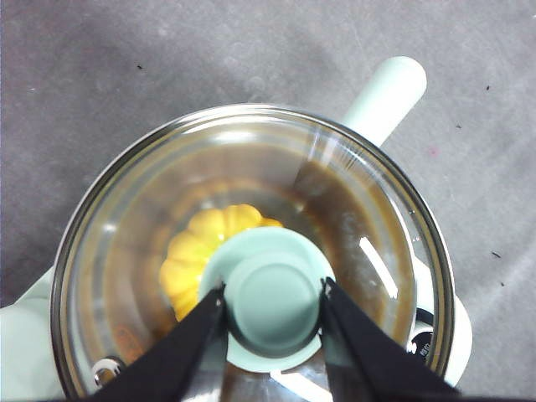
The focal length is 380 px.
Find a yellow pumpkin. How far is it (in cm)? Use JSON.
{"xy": [197, 251], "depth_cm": 18.3}
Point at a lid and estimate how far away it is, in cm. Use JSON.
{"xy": [251, 209], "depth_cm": 19.3}
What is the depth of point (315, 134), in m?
0.171
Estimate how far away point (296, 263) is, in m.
0.108
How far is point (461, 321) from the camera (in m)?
0.277
